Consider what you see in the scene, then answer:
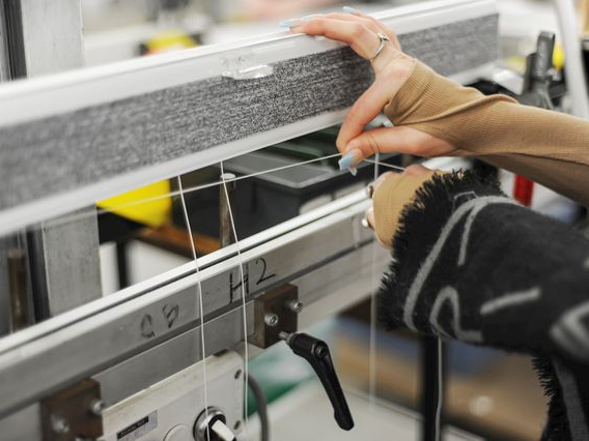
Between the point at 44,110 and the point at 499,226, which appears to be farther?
the point at 499,226

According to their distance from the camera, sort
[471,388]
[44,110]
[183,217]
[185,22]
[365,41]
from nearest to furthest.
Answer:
[44,110], [365,41], [183,217], [471,388], [185,22]

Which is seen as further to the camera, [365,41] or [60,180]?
[365,41]

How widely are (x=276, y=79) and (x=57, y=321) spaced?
27 cm

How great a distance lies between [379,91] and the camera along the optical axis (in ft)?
2.26

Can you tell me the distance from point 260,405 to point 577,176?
17.0 inches

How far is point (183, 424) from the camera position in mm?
662

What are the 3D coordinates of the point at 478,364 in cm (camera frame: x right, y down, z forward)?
(43, 34, 174)

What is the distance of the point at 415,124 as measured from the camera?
2.35 feet

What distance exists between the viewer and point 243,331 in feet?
2.35

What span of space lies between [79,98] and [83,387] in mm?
227

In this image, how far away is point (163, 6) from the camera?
7.12ft

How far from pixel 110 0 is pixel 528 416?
1800 mm

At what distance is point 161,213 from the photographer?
1.13 m

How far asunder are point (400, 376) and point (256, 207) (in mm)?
1042

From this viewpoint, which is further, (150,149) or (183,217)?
(183,217)

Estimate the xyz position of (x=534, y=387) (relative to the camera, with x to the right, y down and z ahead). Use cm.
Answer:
(56, 39, 172)

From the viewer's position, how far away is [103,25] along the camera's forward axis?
232 cm

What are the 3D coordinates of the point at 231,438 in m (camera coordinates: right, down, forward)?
(-0.06, 0.20, 0.68)

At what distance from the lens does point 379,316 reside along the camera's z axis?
2.24 feet

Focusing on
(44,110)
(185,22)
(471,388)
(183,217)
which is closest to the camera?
(44,110)

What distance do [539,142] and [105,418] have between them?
48cm

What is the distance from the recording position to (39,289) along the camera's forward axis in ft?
2.22
